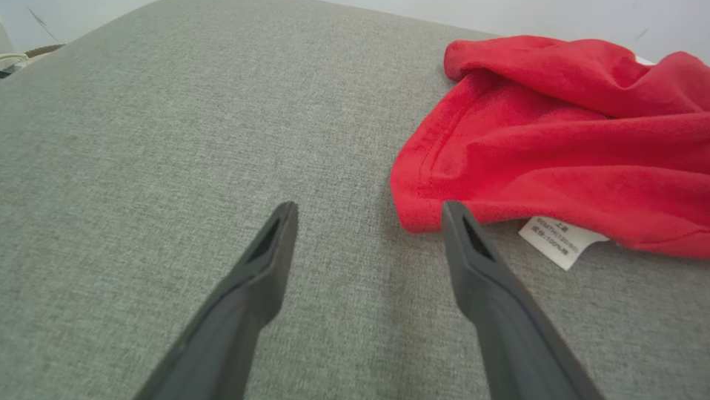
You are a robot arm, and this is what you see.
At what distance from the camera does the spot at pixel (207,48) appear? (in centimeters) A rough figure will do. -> 26
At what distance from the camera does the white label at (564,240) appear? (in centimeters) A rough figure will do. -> 16
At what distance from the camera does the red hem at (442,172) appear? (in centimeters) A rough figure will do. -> 16
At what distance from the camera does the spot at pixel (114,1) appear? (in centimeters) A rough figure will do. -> 57
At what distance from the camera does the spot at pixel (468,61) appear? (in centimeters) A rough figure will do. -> 22
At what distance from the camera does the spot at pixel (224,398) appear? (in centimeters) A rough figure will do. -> 7
